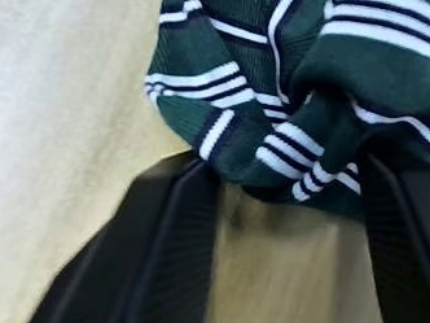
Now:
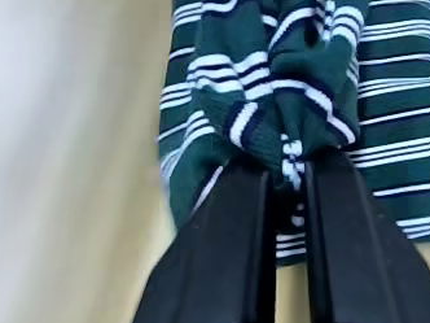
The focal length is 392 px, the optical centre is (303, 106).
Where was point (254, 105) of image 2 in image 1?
moved
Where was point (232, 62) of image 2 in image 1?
moved
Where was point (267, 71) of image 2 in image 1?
moved
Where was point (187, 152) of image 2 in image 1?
on the gripper
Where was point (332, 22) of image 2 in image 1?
moved
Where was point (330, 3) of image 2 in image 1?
moved
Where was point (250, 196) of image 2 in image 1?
on the gripper
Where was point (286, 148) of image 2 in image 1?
moved
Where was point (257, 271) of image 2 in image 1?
on the gripper
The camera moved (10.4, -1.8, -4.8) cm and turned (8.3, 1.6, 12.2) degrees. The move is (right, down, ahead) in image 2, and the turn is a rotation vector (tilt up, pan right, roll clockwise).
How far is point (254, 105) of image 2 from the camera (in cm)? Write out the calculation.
Same point in image 1: it moved, so can't triangulate
Depth by eye ≈ 8.9 cm
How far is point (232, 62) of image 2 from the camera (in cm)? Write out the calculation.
Same point in image 1: it moved, so can't triangulate
Depth by eye ≈ 9.5 cm
